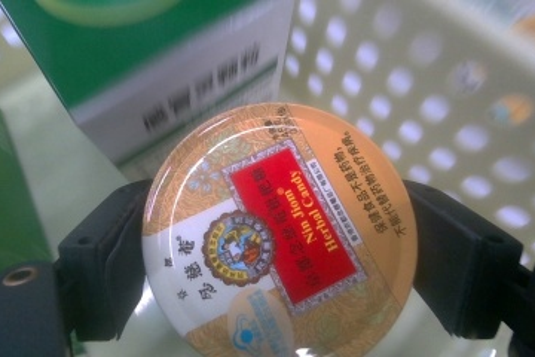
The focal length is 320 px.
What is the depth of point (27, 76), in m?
0.17
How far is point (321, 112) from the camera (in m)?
0.07
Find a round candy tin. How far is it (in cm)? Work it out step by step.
Position in the image: (281, 237)
Endpoints: (144, 229), (415, 229)
Size in pixels = 415 − 144 = 271 px
Actual size ≈ 6.0 cm
Depth = focal length × actual size ÷ size in pixels = 320 × 6.0 ÷ 271 = 7.1 cm
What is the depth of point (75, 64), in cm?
8.5
